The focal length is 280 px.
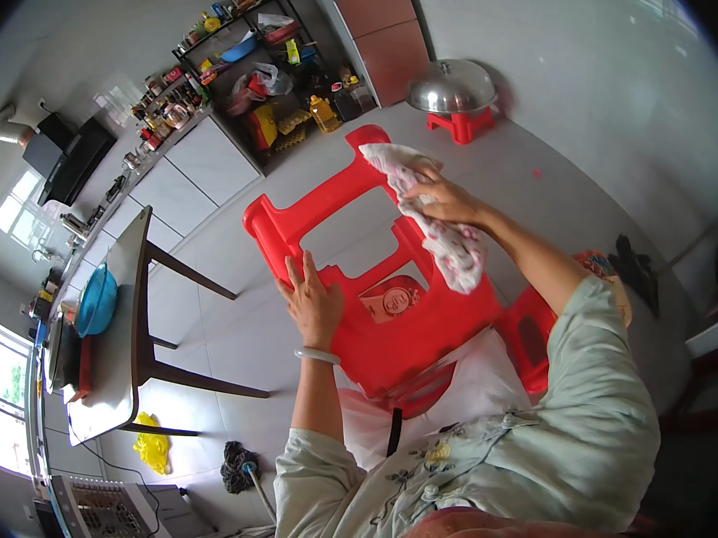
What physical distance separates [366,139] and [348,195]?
0.446 feet

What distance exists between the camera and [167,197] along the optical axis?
2.41 meters

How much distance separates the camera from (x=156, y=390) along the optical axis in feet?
5.13

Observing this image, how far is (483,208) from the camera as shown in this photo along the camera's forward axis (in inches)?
14.34

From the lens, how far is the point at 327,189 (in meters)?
0.49

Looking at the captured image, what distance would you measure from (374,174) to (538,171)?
1.47 meters

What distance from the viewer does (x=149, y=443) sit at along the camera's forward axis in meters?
1.25

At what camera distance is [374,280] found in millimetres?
785

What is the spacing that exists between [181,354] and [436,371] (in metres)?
1.73

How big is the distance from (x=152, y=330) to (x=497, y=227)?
2.36 meters

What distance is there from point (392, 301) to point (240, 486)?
129.9 cm

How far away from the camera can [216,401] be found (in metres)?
1.35

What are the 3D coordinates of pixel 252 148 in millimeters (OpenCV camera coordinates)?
(-847, -973, 1961)

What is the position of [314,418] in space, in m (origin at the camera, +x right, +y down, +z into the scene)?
(-0.062, 0.212, 0.351)

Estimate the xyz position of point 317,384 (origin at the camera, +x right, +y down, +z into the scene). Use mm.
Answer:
(-57, 162, 362)

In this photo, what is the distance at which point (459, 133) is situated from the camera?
1512mm

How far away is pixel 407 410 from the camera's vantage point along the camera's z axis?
0.88m
